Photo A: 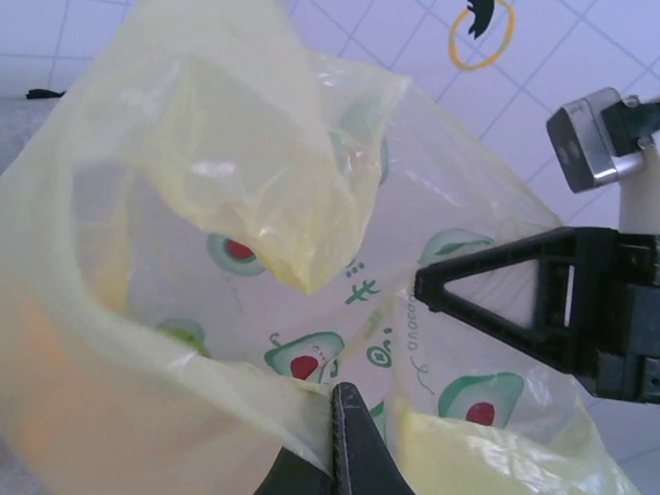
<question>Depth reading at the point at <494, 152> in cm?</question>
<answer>The camera is 55.2 cm from the point at <494, 152>.</answer>
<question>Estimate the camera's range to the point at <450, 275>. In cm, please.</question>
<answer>The point at <450, 275> sits about 22.8 cm away.</answer>
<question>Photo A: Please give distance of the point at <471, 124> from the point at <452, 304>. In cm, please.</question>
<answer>The distance is about 39.0 cm.</answer>
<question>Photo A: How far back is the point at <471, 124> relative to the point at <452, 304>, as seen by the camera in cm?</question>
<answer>Around 32.8 cm deeper.</answer>
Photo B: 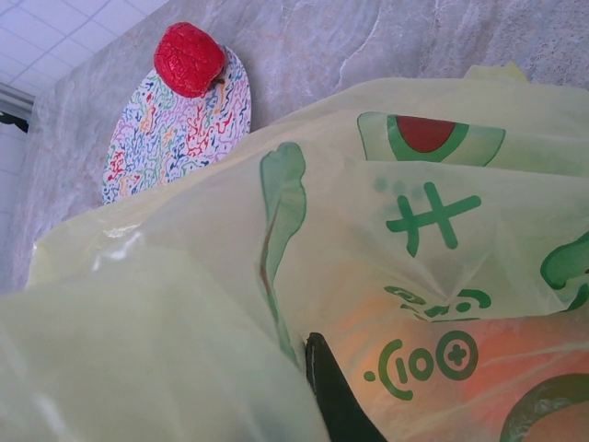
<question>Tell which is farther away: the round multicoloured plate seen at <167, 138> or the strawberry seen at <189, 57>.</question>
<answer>The round multicoloured plate is further.</answer>
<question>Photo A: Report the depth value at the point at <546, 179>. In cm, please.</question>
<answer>Looks like 53.4 cm.</answer>
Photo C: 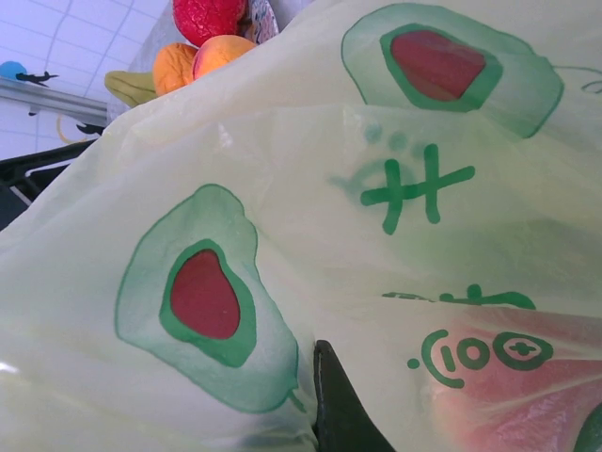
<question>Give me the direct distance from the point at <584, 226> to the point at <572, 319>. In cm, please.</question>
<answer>approx 3.5 cm</answer>
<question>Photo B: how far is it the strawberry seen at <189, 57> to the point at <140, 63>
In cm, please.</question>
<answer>They're about 21.6 cm apart.</answer>
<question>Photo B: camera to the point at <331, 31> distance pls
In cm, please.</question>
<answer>It's 31.1 cm away.</answer>
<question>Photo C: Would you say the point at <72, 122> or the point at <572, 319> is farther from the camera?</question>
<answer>Probably the point at <72, 122>.</answer>
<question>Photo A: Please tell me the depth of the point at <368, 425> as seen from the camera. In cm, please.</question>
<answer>Roughly 7.3 cm from the viewpoint.</answer>
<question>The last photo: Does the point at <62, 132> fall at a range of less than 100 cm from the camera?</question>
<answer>Yep.</answer>
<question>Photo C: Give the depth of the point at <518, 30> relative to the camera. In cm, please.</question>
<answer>Somewhere near 15.4 cm.</answer>
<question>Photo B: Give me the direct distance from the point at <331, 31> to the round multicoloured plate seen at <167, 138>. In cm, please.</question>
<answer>About 21.9 cm, straight-line.</answer>
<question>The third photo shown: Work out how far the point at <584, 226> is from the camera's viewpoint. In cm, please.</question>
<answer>About 13.5 cm from the camera.</answer>
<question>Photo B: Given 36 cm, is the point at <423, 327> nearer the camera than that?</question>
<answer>Yep.</answer>
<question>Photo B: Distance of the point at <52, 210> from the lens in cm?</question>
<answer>Close to 57.0 cm.</answer>
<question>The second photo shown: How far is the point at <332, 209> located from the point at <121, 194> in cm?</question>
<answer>It's about 36.3 cm.</answer>
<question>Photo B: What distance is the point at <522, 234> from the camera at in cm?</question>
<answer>Approximately 16.8 cm.</answer>
